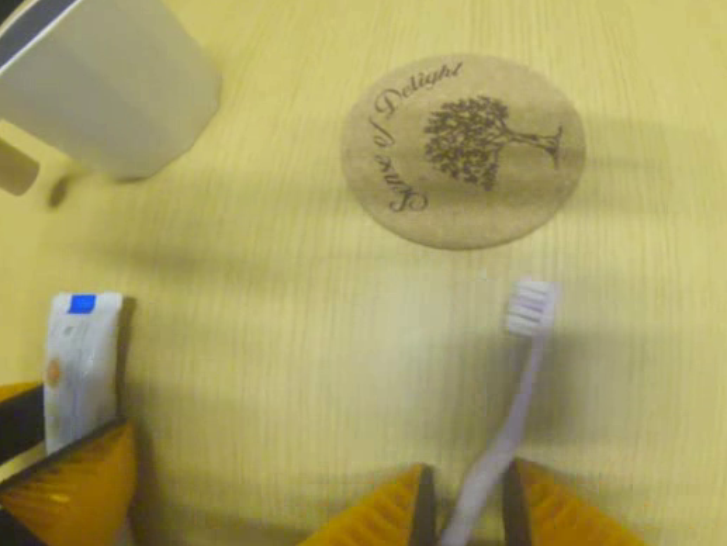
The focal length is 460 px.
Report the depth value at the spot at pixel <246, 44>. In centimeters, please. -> roughly 22.0 centimeters
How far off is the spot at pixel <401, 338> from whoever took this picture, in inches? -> roughly 6.3 inches
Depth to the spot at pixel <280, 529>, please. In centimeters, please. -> roughly 15.2 centimeters
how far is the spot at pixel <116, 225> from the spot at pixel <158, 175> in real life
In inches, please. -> roughly 1.4 inches
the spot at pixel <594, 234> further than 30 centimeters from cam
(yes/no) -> no
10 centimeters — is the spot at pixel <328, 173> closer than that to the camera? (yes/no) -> no
